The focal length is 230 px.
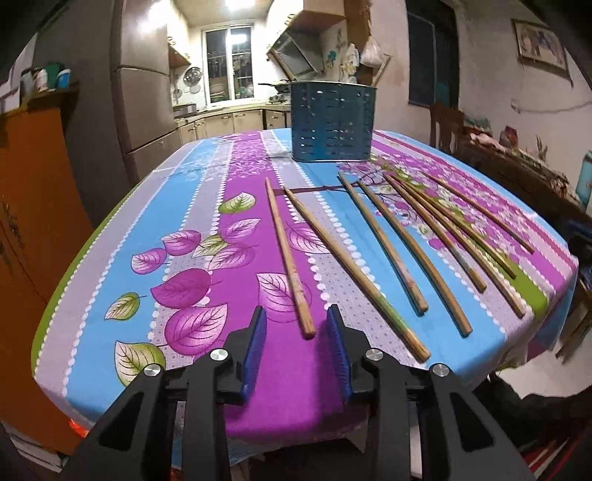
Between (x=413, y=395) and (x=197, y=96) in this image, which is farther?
(x=197, y=96)

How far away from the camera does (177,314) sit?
0.435 feet

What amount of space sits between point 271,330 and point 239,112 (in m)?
3.17

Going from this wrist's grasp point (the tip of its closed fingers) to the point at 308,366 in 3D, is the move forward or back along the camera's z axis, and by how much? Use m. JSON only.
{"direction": "back", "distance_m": 0.023}

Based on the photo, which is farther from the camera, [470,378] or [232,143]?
[232,143]

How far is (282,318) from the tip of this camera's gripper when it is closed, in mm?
9

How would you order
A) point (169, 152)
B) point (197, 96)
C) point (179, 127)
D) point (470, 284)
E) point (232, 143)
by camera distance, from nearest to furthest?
point (470, 284) < point (232, 143) < point (169, 152) < point (179, 127) < point (197, 96)

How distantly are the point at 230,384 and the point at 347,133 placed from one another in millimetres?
383

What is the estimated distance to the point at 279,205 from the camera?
24.2 cm

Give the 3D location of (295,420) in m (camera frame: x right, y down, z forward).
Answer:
(0.000, 0.078, 0.085)

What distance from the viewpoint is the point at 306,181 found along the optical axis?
29.5 centimetres

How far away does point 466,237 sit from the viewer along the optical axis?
0.629ft

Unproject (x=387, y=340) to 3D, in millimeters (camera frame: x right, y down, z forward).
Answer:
(53, 51, 116)

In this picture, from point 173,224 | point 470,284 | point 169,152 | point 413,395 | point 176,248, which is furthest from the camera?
point 169,152

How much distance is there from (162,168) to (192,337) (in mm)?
447

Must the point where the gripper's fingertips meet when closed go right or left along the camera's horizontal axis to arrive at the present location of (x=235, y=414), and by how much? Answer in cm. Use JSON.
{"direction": "left", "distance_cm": 2.8}

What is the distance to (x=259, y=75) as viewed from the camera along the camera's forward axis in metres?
2.66

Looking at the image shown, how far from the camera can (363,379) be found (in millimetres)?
65

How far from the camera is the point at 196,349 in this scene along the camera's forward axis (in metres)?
0.11

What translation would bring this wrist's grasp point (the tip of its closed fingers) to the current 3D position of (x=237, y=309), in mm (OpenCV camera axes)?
(-36, 1, 7)

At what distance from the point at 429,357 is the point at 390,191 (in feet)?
0.74

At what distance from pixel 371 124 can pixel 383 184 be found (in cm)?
13.6

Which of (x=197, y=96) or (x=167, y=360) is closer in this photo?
(x=167, y=360)

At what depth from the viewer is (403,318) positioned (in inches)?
4.99

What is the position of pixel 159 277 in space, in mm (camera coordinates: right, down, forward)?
(-109, 20, 160)

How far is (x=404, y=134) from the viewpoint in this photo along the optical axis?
1512mm

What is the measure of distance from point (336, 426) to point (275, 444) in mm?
30
